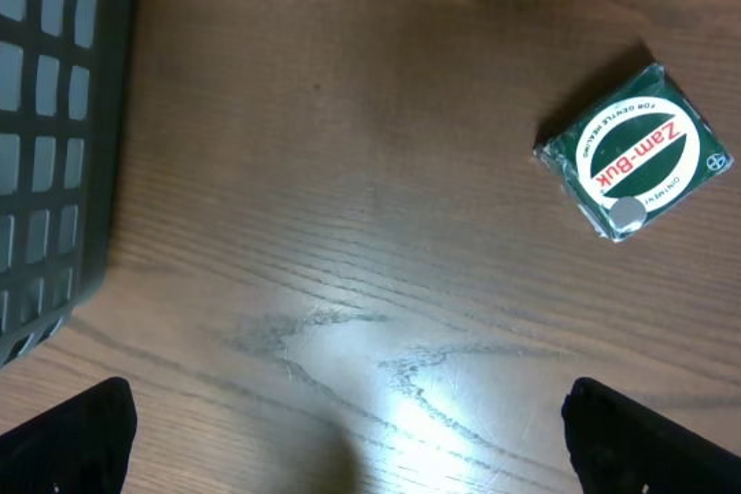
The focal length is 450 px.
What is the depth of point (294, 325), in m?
0.287
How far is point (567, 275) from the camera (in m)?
0.253
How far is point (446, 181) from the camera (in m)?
0.256
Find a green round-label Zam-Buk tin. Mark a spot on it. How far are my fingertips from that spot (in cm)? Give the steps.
Where the fingertips would meet: at (340, 405), depth ~ 9.5 cm
Green round-label Zam-Buk tin: at (638, 151), depth ~ 21.4 cm
Forward = object depth - fingertip depth = 21.4 - 9.5 = 11.9 cm
Right of the fingertips ~ 14.3 cm
Down from the fingertips ~ -8.1 cm
Total distance = sqrt(forward**2 + right**2 + down**2) = sqrt(11.9**2 + 14.3**2 + (-8.1)**2) = 20.3 cm
